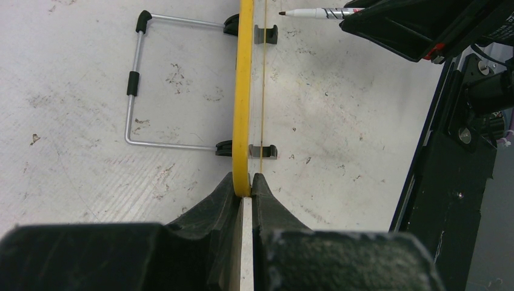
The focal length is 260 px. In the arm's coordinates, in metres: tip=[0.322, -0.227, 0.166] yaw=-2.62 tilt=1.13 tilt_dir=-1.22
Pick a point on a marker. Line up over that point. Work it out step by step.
Marker: pixel (318, 13)
Where the gripper would land: (205, 191)
Error right in the picture ≈ 0.081 m
Error up in the picture ≈ 0.162 m
Picture right, in the arm's axes = (cos(yaw), sin(yaw)) = (cos(-2.62), sin(-2.62)) = (-0.867, -0.498)
Picture up, in the arm's axes = (-sin(yaw), cos(yaw)) = (0.498, -0.867)
Move = error right × picture right + error up × picture up = 0.081 × (-0.867, -0.498) + 0.162 × (0.498, -0.867) = (0.010, -0.181) m
Target = tip + move = (0.322, -0.227) + (0.010, -0.181) = (0.332, -0.408) m
Distance to move = √(0.010² + (-0.181)²) = 0.181 m
Already lined up (within 0.02 m)? 0.181 ≥ 0.02, so no
